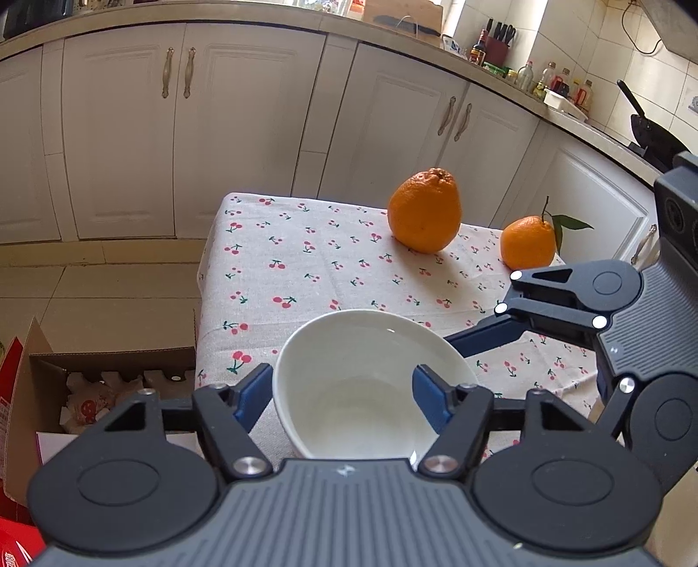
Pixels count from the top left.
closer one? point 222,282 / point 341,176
point 222,282

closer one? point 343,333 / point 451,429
point 451,429

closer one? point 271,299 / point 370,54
point 271,299

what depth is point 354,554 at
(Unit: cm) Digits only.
3.4

